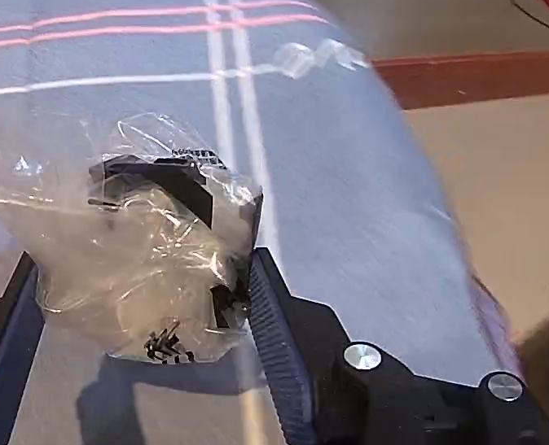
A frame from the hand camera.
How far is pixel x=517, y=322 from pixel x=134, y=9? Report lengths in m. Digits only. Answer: 0.896
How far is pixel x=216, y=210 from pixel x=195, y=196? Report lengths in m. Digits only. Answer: 0.006
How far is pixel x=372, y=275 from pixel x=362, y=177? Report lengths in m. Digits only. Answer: 0.047
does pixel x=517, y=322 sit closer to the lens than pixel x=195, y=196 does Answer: No
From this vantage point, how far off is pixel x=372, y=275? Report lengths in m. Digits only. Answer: 0.189
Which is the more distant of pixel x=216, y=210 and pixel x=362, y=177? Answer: pixel x=362, y=177
